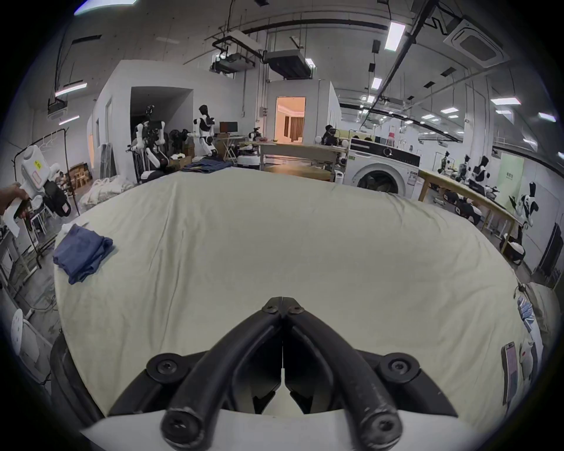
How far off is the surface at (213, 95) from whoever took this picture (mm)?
3947
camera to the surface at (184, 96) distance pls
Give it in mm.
3417
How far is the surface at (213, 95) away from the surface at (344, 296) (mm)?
6076
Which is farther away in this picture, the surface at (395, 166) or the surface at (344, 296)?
surface at (395, 166)
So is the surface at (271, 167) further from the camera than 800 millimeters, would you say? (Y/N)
Y.
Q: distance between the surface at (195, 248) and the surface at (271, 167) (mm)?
1760
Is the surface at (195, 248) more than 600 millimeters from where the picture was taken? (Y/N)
N.
